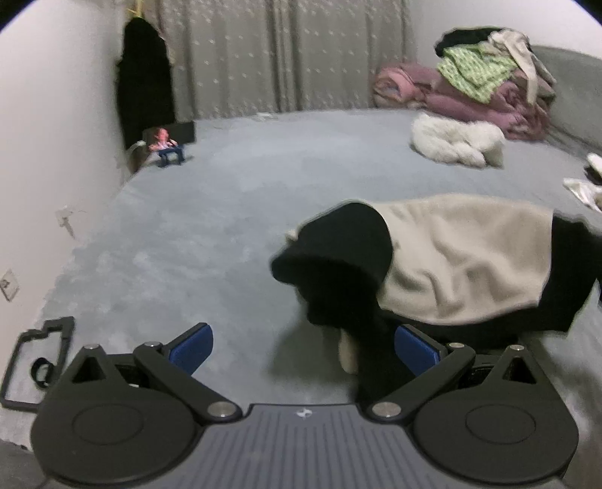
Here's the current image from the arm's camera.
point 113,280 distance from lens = 28 centimetres
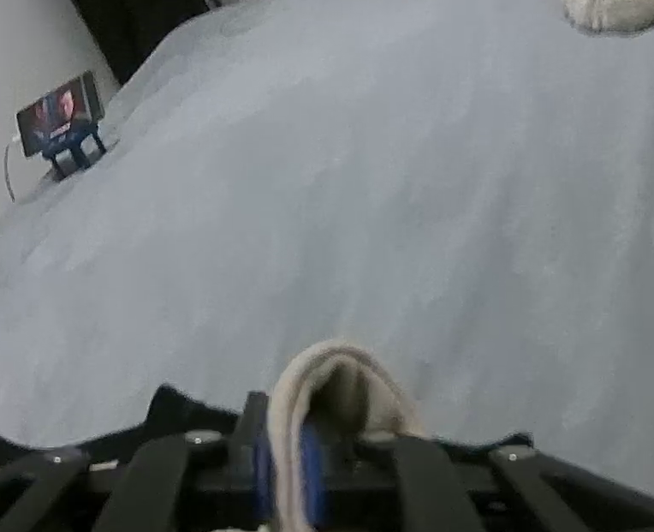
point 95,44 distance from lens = 225 centimetres
